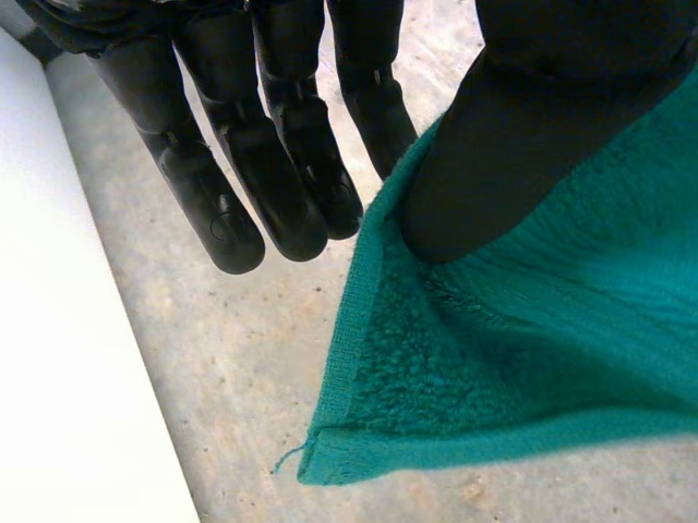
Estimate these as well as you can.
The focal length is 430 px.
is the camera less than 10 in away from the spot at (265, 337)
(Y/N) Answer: N.
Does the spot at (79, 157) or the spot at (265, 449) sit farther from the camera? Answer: The spot at (79, 157).
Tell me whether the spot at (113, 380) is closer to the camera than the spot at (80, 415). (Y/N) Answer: N.
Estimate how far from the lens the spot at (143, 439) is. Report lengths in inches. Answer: 22.4 in.
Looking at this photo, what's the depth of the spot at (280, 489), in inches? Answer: 21.6 in.
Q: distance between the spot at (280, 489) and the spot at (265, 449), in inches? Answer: 2.1 in.
